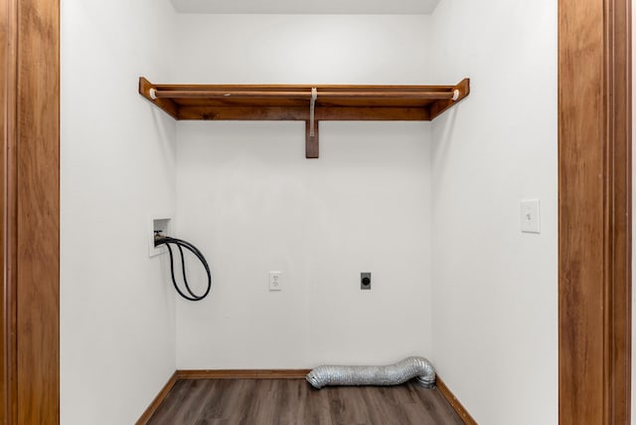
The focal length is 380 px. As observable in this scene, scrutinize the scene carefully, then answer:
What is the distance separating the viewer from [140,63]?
175 centimetres

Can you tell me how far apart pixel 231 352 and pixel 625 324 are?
1969 millimetres

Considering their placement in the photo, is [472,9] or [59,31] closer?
[59,31]

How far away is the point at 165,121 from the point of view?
2.06 metres

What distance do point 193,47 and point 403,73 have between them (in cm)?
128

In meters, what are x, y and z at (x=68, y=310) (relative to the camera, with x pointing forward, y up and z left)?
(1.18, -0.30, 0.78)

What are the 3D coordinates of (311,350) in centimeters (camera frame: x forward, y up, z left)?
(229, -84, 4)

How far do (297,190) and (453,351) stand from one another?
123 centimetres

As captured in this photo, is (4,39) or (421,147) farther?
(421,147)

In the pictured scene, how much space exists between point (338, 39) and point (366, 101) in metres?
0.49

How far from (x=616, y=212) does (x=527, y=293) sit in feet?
1.69

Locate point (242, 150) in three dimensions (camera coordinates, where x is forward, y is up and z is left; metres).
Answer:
(2.26, 0.37, 0.45)

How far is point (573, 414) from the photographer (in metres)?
1.00

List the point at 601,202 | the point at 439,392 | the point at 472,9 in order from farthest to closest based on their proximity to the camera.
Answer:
the point at 439,392 → the point at 472,9 → the point at 601,202

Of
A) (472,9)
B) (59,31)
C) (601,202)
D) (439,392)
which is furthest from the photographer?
(439,392)

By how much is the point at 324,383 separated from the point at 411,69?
6.32 ft

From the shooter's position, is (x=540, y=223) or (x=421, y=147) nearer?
(x=540, y=223)

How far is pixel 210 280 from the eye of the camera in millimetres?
2135

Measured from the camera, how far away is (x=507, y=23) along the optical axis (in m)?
1.41

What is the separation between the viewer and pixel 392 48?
7.54ft

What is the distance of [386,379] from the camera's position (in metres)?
2.16

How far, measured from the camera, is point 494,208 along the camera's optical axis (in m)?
1.53

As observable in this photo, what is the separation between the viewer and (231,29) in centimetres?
226
